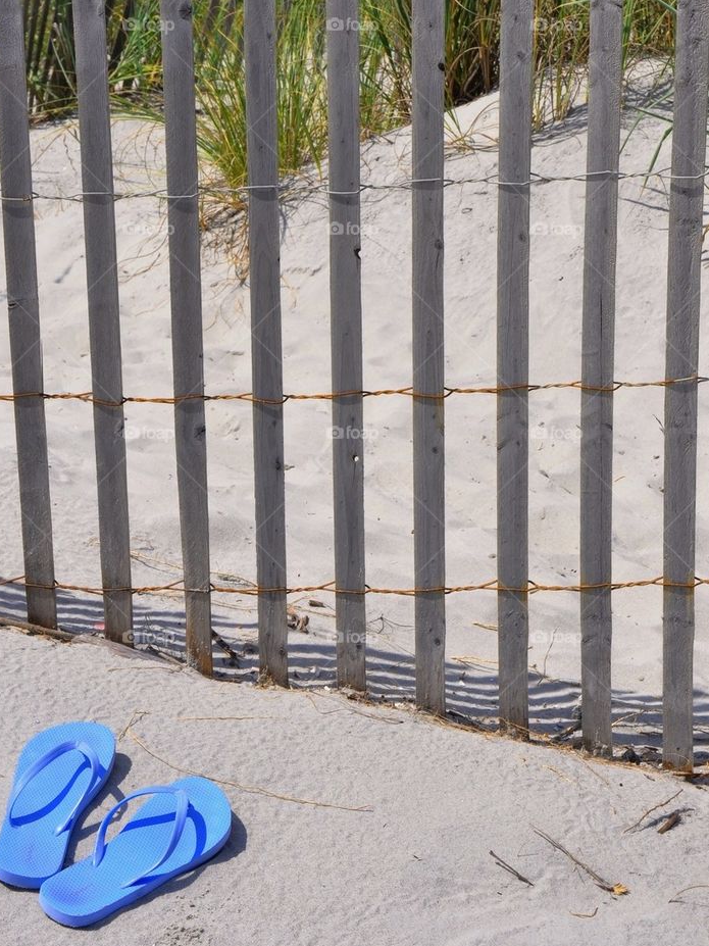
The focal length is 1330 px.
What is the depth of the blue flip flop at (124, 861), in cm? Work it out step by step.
Opposite edges: (39, 902), (226, 795)
Physical span: about 34.0 cm
Span in the image = sqrt((226 - 39)^2 + (902 - 795)^2) = 215 px
Distance = focal length * physical span / span in the image = 1330 * 34.0 / 215 = 210.3 cm
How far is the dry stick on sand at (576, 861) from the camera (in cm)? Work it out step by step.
Opposite edges: (534, 831), (628, 893)
Physical span: about 18.0 cm
Span in the image = sqrt((628 - 534)^2 + (893 - 831)^2) = 113 px
Distance = focal length * physical span / span in the image = 1330 * 18.0 / 113 = 211.9 cm
